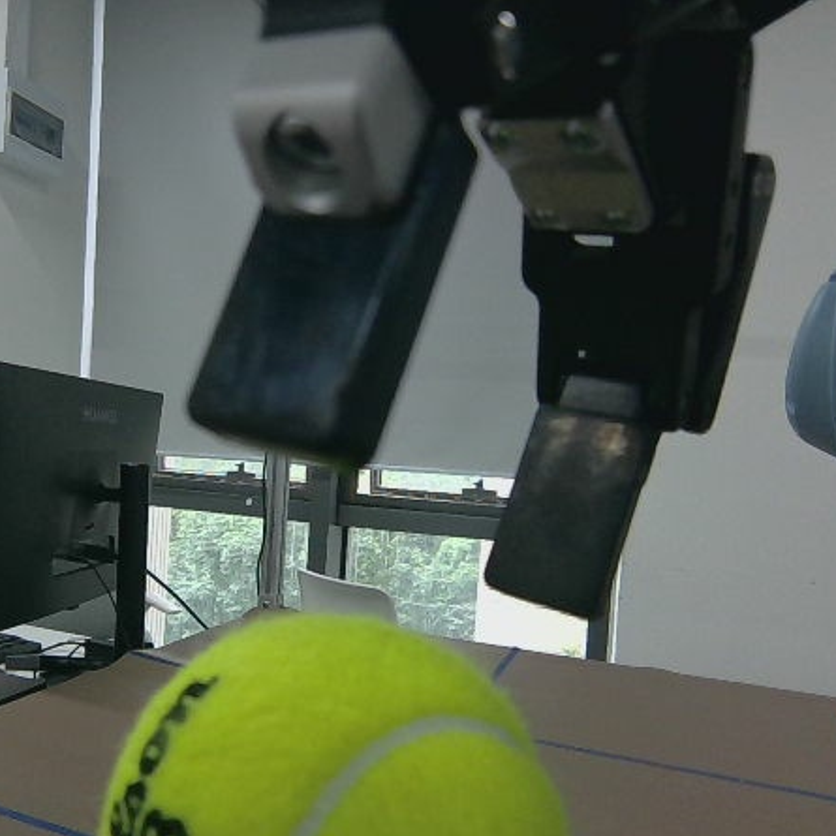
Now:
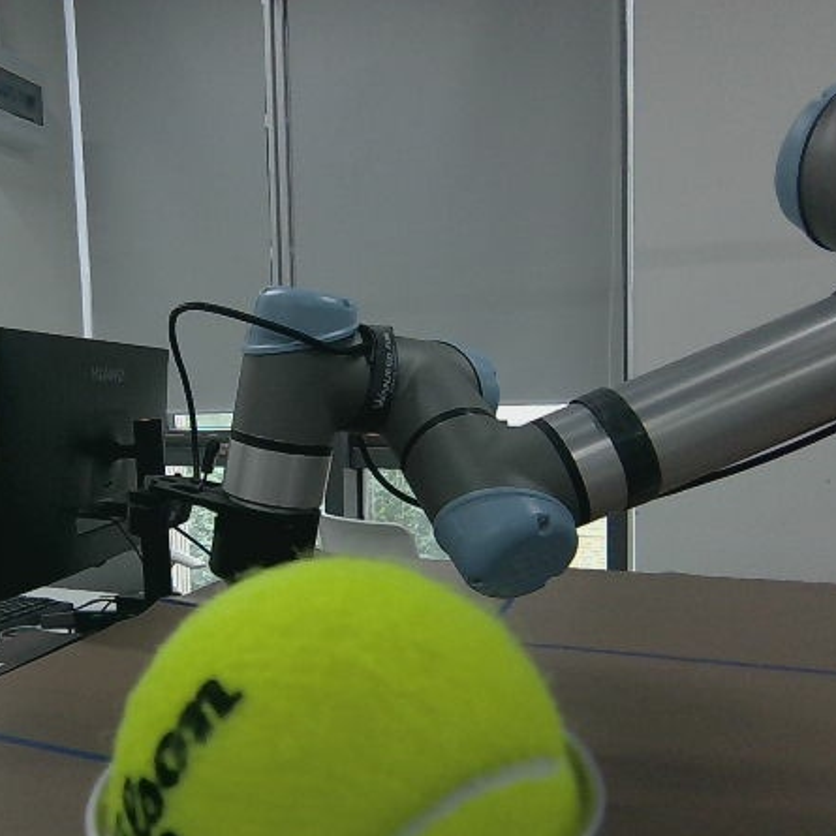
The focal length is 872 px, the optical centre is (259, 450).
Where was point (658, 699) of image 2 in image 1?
[638, 808]
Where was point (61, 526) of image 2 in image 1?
[36, 566]
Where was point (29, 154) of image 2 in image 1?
[44, 186]
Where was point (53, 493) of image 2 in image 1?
[32, 532]
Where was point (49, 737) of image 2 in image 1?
out of view
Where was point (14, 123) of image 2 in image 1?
[32, 154]
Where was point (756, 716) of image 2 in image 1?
out of view
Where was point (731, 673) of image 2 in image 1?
[715, 785]
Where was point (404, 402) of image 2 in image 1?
moved
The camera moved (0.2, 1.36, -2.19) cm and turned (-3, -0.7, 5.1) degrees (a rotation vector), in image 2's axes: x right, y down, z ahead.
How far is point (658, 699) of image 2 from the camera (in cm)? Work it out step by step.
Match in image 1: (638, 808)
Lens distortion: small
Without the rotation = (638, 808) rotated by (3, 0.7, -5.1) degrees = (671, 723)
Parallax in y = 723 - 699 = 24 px
Pixels from centre = 723 - 450 = 273 px
Depth = (focal length * move down - pixels from centre * move ahead) / parallax = (872 * 1.36 - 273 * (-2.19)) / 24 = (1185.92 - (-597.87)) / 24 = 1783.79 / 24 = 74.3 cm
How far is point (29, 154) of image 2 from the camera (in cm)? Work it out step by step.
Match in image 1: (44, 186)
Lens distortion: small
Without the rotation = (44, 186) rotated by (3, 0.7, -5.1) degrees = (27, 156)
Parallax in x = 27 - 29 = -2 px, too small to triangulate
Depth by eye: about 269.4 cm
